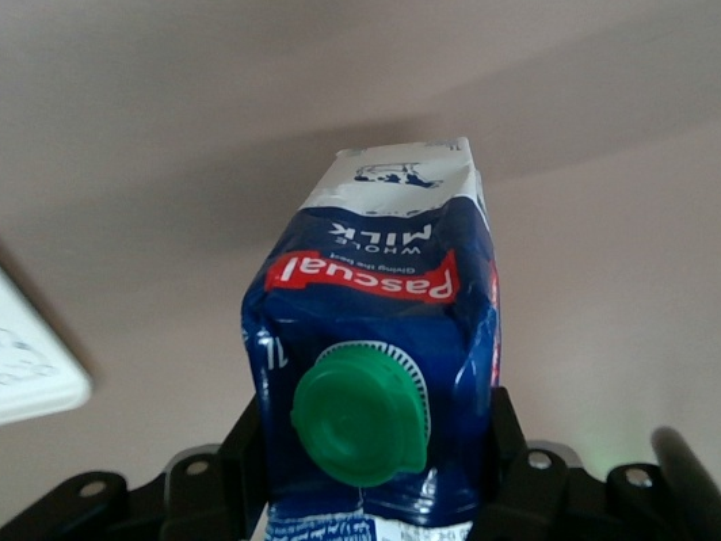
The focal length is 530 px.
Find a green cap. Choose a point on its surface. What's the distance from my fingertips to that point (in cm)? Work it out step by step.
Where the fingertips would meet: pixel (382, 408), depth ≈ 16.4 cm
Green cap: pixel (361, 412), depth ≈ 12.4 cm
Ahead = object depth - fingertip depth = 12.4 - 16.4 = -4.0 cm
Right of the fingertips ≈ -0.2 cm
Down from the fingertips ≈ -1.4 cm
Distance = √(ahead² + right² + down²) = √((-4.0)² + (-0.2)² + (-1.4)²) = 4.2 cm
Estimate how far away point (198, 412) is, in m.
0.523
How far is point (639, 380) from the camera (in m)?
0.522
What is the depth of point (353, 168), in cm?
25.4
